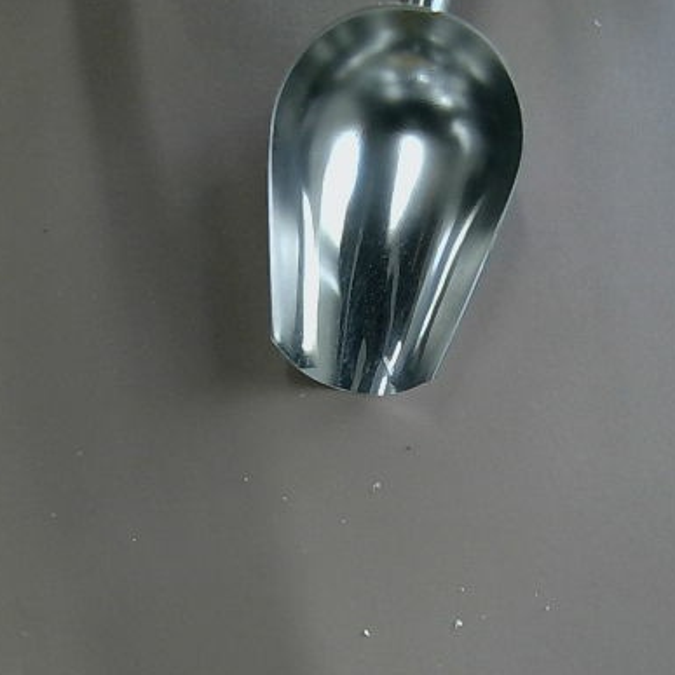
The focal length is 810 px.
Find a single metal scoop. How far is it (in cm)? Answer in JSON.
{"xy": [388, 222], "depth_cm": 32.4}
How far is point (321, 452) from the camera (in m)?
0.35
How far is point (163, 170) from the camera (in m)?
0.35
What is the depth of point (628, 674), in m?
0.34
